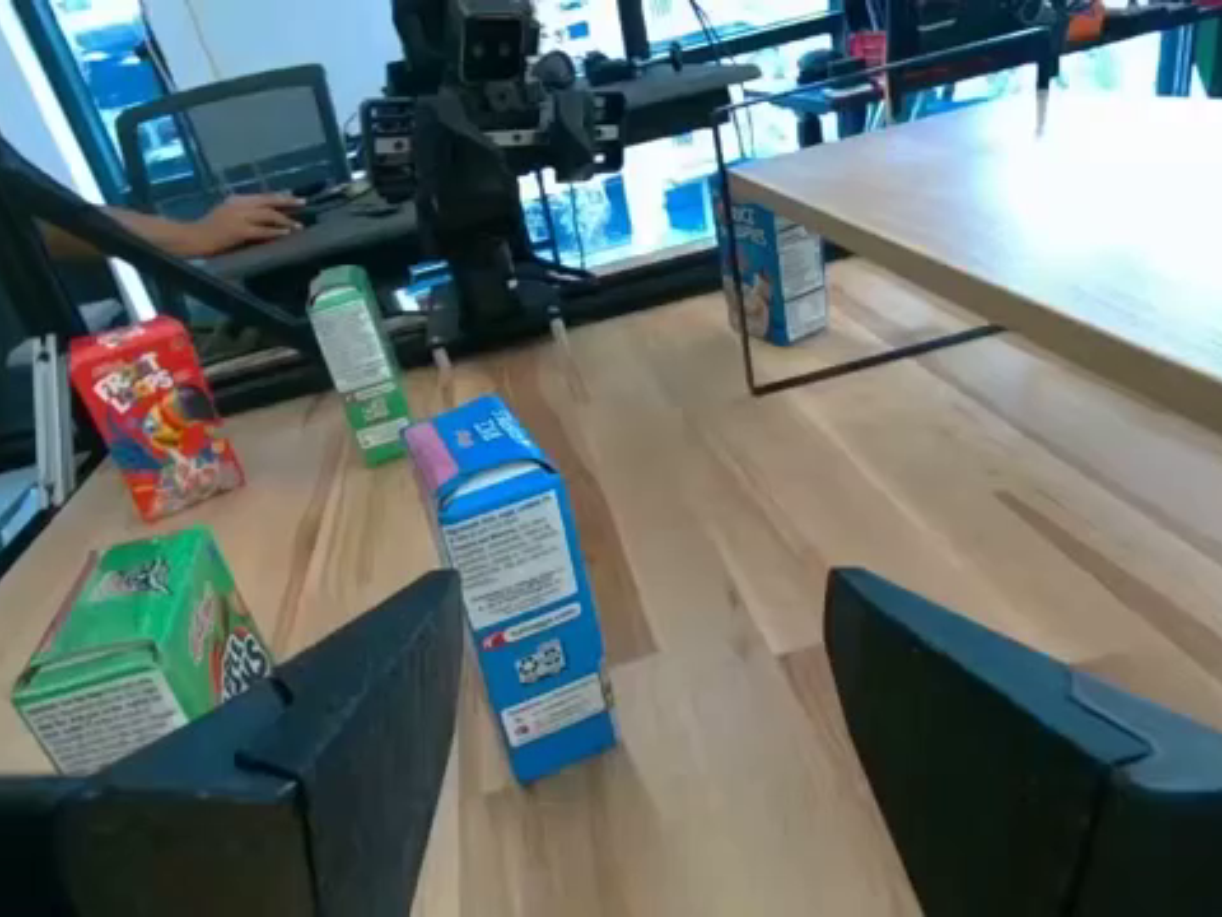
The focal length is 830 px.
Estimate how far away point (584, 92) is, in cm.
54.7
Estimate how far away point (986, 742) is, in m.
0.070
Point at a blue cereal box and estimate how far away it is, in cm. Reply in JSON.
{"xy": [777, 304], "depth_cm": 59.0}
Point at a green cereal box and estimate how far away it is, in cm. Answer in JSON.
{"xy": [352, 342], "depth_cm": 54.2}
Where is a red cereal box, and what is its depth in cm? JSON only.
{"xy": [133, 365], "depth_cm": 54.5}
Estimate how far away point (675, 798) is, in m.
0.287
